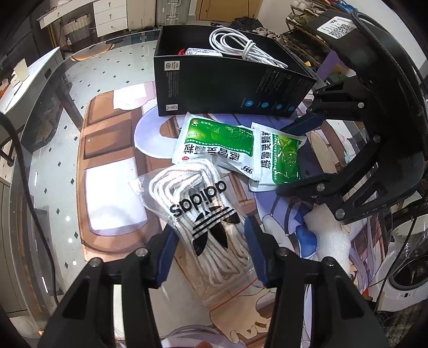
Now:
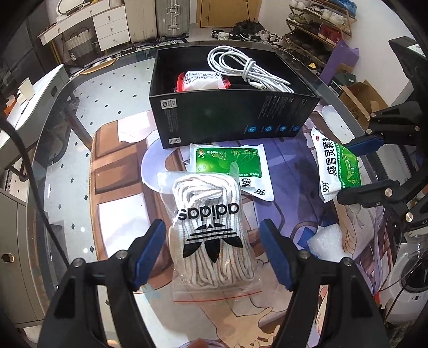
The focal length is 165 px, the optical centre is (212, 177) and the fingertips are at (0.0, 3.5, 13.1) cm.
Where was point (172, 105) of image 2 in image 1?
[176, 67]
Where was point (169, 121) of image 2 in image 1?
[170, 85]
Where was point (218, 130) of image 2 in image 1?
[216, 99]
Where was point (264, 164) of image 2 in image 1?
[257, 142]
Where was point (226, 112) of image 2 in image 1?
[225, 81]
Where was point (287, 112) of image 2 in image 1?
[284, 90]
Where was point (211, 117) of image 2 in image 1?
[211, 84]
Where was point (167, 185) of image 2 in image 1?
[160, 150]
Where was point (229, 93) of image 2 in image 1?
[231, 61]
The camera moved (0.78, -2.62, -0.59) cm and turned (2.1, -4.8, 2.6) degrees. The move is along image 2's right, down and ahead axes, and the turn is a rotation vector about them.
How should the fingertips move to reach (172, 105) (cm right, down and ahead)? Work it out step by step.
Match in image 1: (176, 67)
Lens distortion: too large to triangulate
Estimated depth ≈ 12.4 cm
Right of the camera ≈ -3.3 cm
Down from the camera ≈ -6.0 cm
From the fingertips = (right, down, depth) − fingertips = (-3.3, -6.0, 12.4) − (0.0, 3.5, 13.1) = (-3.3, -9.5, -0.7) cm
Between the fingers? no
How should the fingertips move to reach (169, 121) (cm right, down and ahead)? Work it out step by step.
Match in image 1: (170, 85)
Lens distortion: too large to triangulate
Estimated depth ≈ 14.1 cm
Right of the camera ≈ -4.0 cm
Down from the camera ≈ -5.1 cm
From the fingertips = (right, down, depth) − fingertips = (-4.0, -5.1, 14.1) − (0.0, 3.5, 13.1) = (-4.0, -8.6, 1.0) cm
Between the fingers? no
